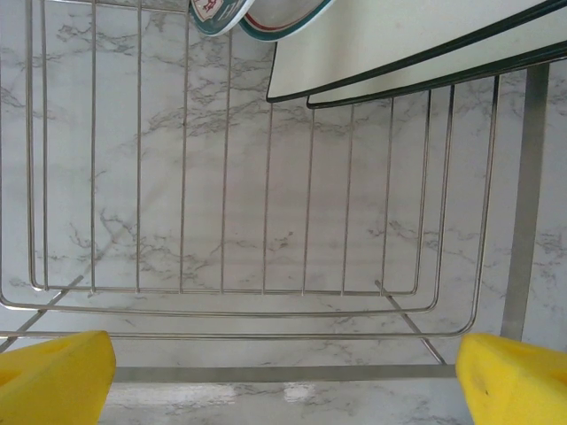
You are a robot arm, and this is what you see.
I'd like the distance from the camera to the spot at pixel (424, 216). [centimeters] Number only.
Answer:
29.1
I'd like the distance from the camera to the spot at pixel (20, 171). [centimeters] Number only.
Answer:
25.6
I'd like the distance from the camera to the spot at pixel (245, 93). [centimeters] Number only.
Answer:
26.8
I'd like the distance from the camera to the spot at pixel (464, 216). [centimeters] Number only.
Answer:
29.5
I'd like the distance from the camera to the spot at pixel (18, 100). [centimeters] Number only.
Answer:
25.1
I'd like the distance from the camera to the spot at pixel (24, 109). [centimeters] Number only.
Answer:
25.3
